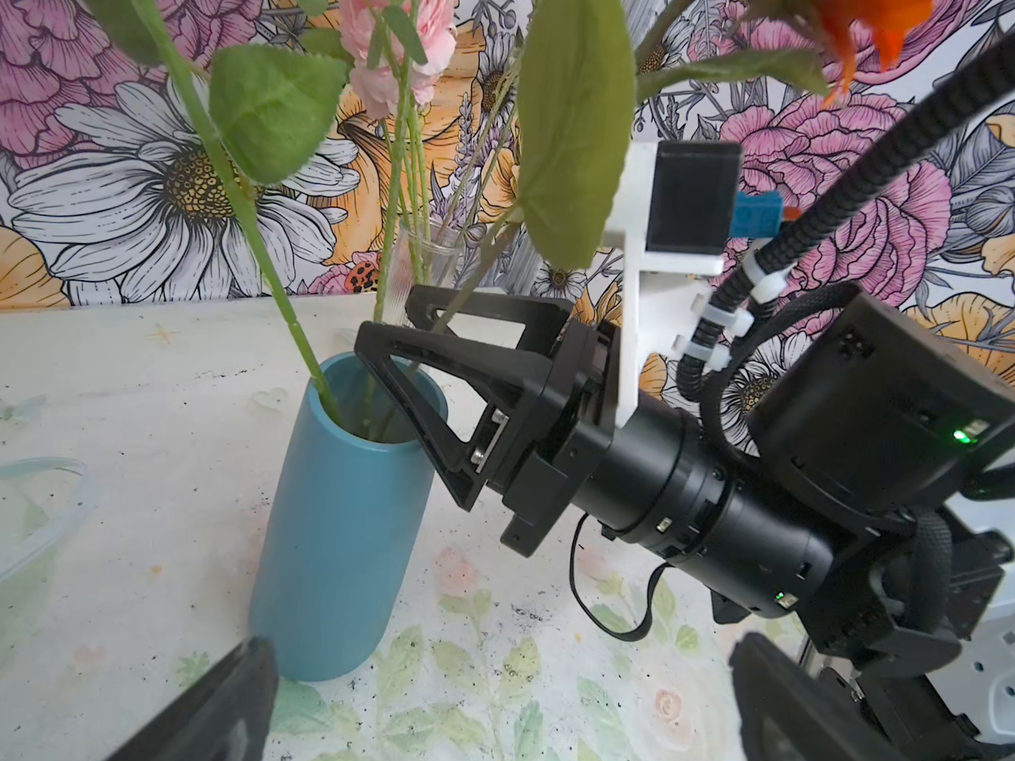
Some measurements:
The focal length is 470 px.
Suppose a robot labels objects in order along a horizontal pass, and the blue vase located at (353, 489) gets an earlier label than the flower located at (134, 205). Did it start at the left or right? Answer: right
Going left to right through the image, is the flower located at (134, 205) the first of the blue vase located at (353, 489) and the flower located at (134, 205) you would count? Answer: yes
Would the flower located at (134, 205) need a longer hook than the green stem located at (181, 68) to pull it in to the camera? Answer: yes
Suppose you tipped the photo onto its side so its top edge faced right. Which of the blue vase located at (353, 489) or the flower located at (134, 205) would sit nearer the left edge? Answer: the blue vase
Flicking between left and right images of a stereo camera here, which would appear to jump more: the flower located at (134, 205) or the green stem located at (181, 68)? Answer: the green stem
